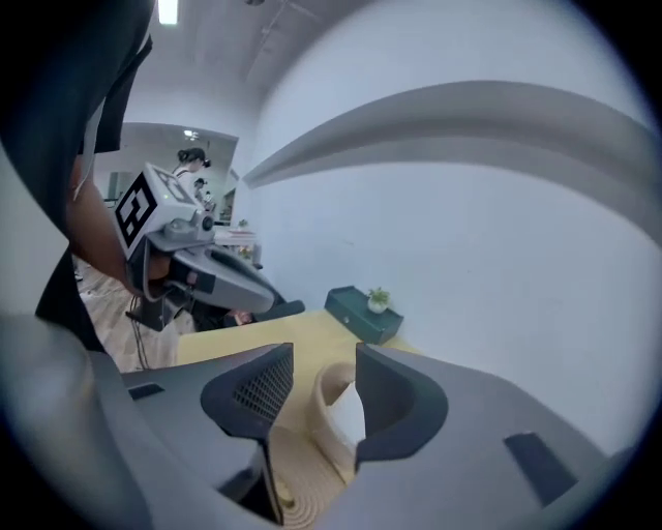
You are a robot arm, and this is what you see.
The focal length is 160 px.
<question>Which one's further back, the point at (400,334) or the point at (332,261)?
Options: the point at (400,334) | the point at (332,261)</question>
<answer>the point at (332,261)</answer>
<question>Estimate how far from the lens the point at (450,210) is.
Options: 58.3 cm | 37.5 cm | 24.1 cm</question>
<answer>37.5 cm</answer>
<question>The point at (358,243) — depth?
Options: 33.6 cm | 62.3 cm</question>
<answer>62.3 cm</answer>
